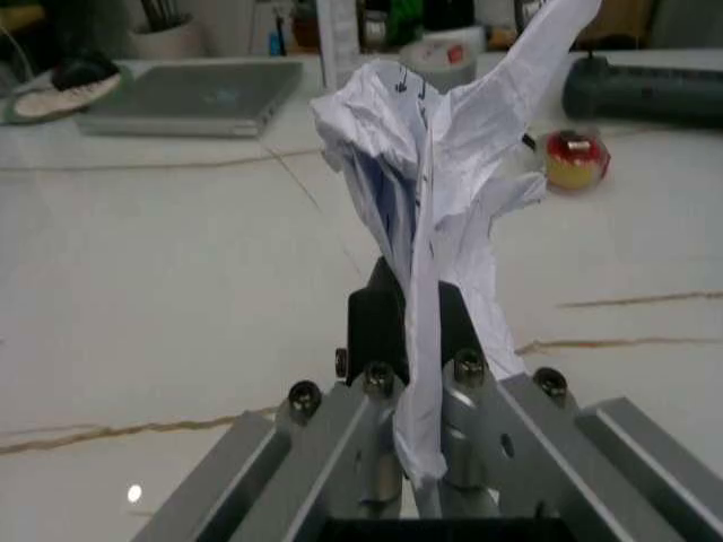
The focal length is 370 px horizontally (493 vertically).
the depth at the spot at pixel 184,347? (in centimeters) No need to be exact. About 29 centimetres.
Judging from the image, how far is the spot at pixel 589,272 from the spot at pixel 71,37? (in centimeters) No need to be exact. Roughly 322 centimetres in a straight line.
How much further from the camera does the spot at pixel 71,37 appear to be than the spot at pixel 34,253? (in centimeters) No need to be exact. 203 centimetres more distance.
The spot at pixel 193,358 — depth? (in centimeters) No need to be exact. Its depth is about 29 centimetres.
